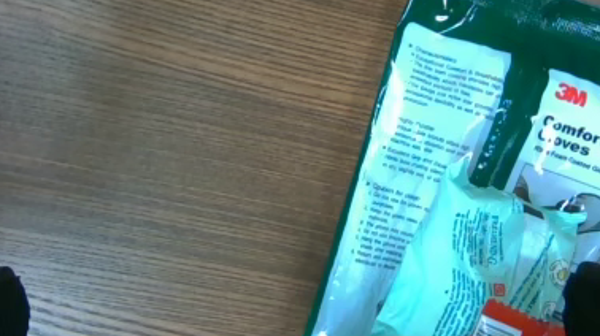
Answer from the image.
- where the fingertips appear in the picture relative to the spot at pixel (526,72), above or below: Below.
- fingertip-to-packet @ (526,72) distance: 19.1 cm.
